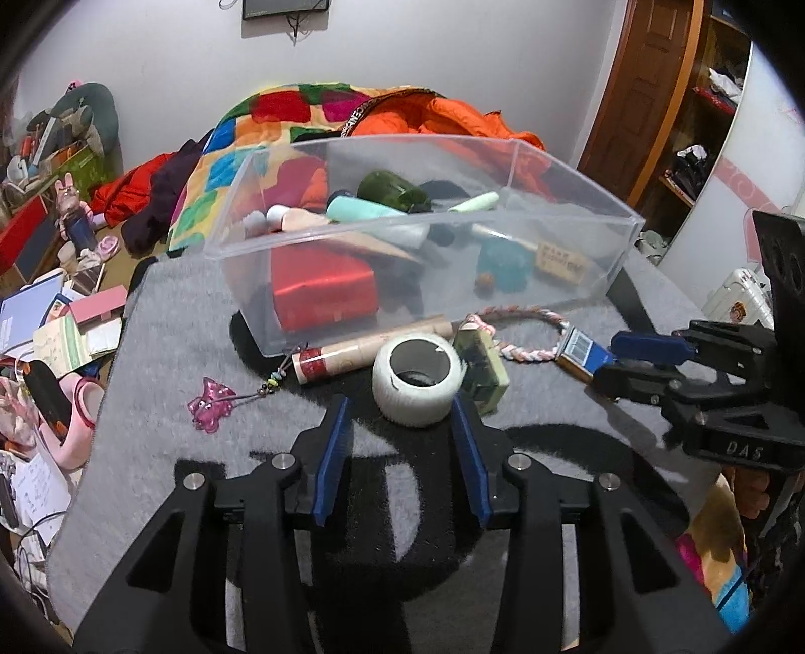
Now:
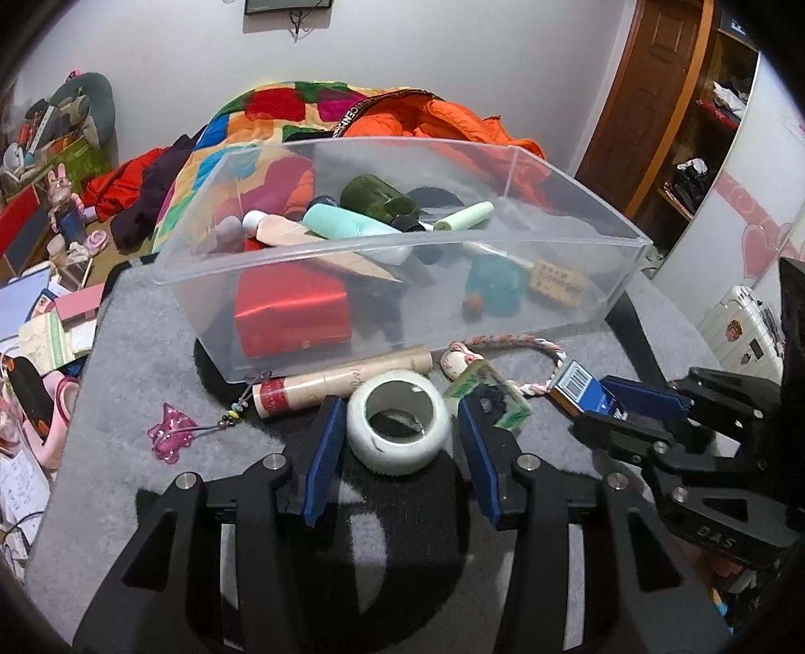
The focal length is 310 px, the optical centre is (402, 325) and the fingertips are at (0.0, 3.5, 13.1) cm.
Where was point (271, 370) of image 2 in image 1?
[307, 341]
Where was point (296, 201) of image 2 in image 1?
[311, 198]
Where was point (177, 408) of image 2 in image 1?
[216, 381]
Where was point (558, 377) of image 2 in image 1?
[564, 343]
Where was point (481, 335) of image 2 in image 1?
[492, 306]
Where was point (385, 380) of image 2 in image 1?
[410, 337]
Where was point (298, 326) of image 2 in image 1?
[330, 301]
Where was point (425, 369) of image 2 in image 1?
[445, 334]
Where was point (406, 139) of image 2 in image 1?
[412, 136]
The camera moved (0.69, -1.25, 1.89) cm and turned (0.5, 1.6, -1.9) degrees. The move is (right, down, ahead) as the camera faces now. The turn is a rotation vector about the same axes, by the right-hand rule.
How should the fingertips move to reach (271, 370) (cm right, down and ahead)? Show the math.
Same point in image 1: (307, 341)
Lens distortion: too large to triangulate
Estimated depth ≈ 13.5 cm
Right of the camera ≈ -6.2 cm
Down from the camera ≈ 2.1 cm
Offset = (right, down, depth) - fingertips = (-6.2, 2.1, 13.5) - (0.0, 3.5, 13.1) = (-6.2, -1.4, 0.4) cm
Would the fingertips close on that exact spot? no
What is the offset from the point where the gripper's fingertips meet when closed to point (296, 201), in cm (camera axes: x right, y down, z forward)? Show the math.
Same point in image 1: (311, 198)
Lens distortion: too large to triangulate
Estimated depth ≈ 22.5 cm
Right of the camera ≈ -8.6 cm
Down from the camera ≈ -9.9 cm
Offset = (right, down, depth) - fingertips = (-8.6, -9.9, 22.5) - (0.0, 3.5, 13.1) = (-8.6, -13.4, 9.4) cm
Would the fingertips close on that exact spot? no
